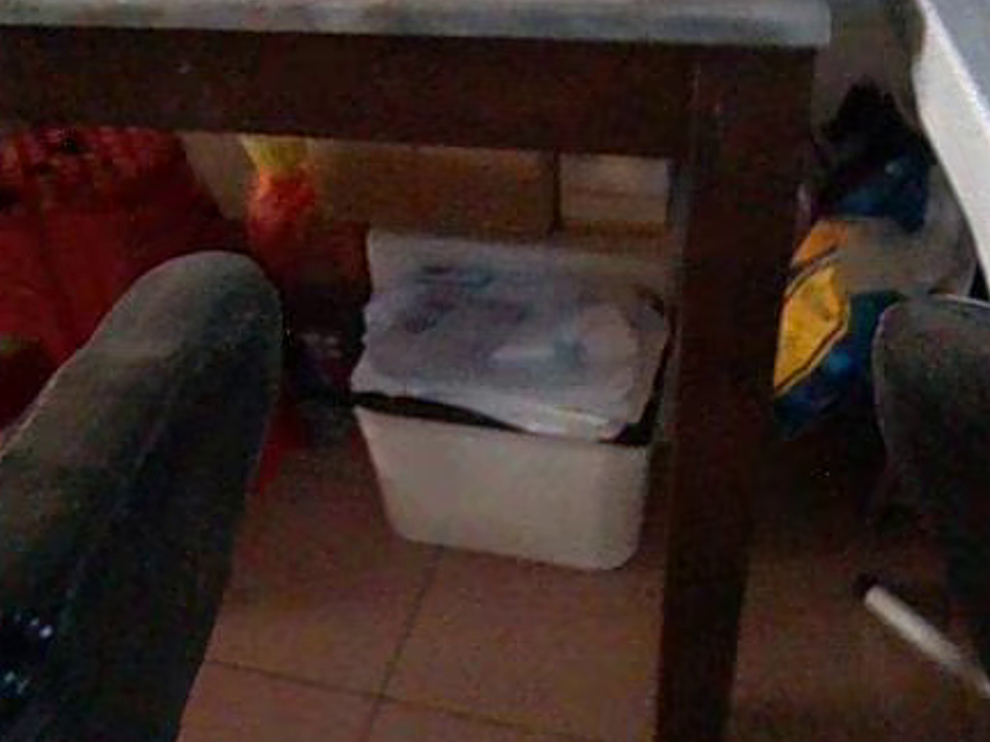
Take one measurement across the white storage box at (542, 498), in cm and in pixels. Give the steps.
Real span ~ 29.2 cm
Edge pixels: (380, 477), (642, 511)
Apparent span = sqrt((642 - 380)**2 + (511 - 477)**2) = 264 px
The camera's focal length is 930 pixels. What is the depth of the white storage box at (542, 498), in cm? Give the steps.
Distance from the camera = focal length * real span / apparent span = 930 * 29.2 / 264 = 102.9 cm
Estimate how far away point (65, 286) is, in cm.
88.2
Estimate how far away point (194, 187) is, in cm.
97.8
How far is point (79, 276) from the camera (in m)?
0.88
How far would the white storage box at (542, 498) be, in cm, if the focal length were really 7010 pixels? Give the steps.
Distance from the camera = focal length * real span / apparent span = 7010 * 29.2 / 264 = 775.3 cm
